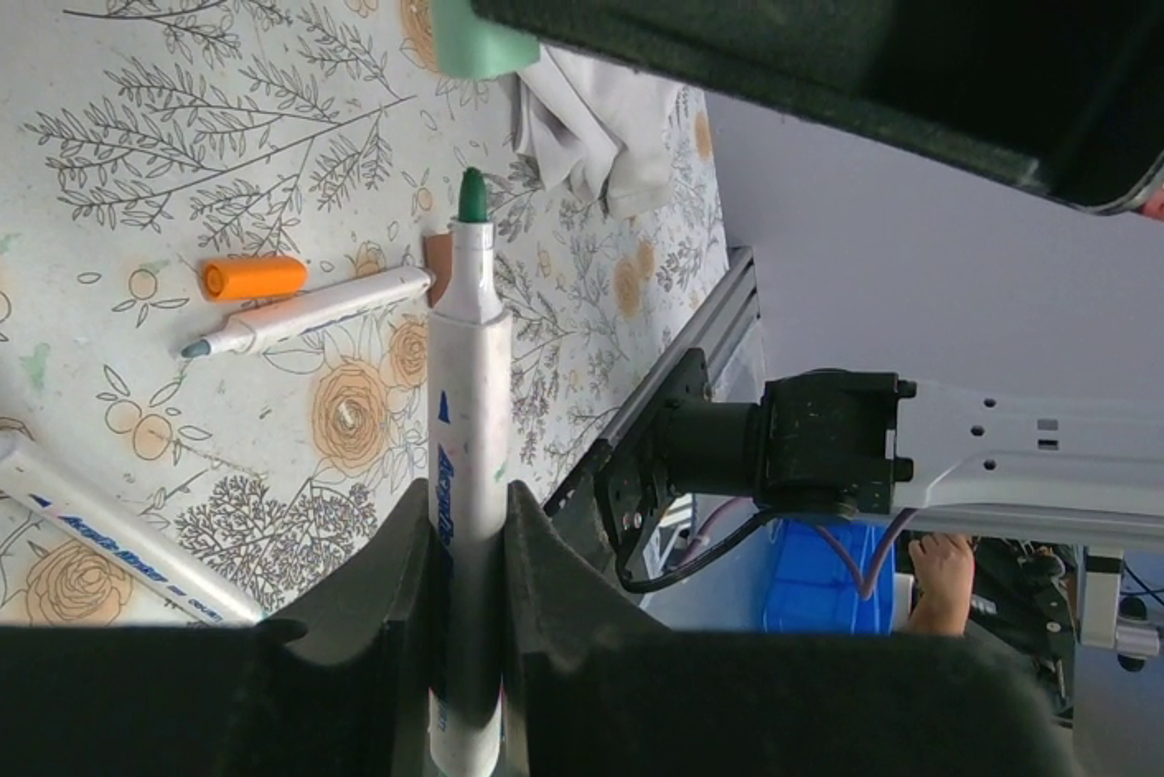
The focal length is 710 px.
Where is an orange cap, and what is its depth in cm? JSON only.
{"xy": [238, 279], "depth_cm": 20.8}
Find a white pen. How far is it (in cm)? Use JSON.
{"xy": [258, 329], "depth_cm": 21.2}
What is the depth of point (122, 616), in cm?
18.9
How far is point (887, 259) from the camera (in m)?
0.65
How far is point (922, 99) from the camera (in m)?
0.09
